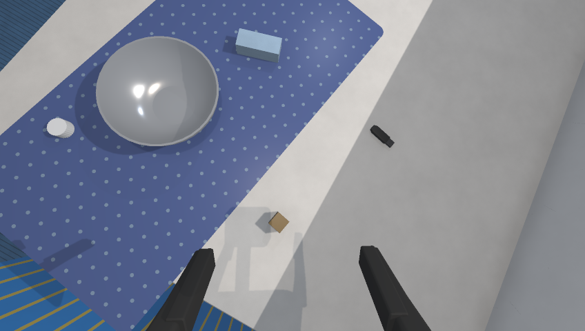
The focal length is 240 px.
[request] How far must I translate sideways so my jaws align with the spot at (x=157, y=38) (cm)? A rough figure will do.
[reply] Roughly 19 centimetres left.
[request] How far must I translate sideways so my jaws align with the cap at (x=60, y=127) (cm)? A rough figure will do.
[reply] Roughly 34 centimetres left.
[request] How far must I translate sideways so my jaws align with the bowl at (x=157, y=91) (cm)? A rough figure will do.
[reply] Roughly 21 centimetres left.
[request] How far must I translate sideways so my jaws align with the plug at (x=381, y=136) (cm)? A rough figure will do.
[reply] Roughly 17 centimetres right.
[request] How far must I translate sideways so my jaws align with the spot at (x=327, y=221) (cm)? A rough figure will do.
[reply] Roughly 7 centimetres right.
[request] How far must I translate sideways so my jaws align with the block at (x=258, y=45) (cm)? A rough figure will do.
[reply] Roughly 5 centimetres left.
